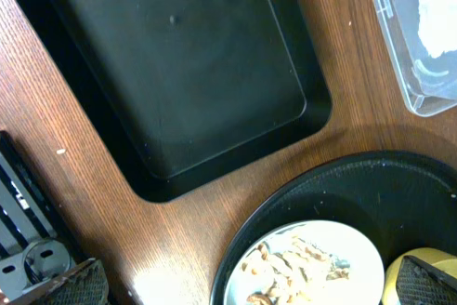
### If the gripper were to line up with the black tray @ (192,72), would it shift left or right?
Left, that's it.

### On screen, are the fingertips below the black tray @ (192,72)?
Yes.

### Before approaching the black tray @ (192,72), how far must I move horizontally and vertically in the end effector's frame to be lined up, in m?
You'd move 0.056 m to the left and 0.029 m up.

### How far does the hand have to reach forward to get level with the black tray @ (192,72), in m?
Estimated 0.214 m.

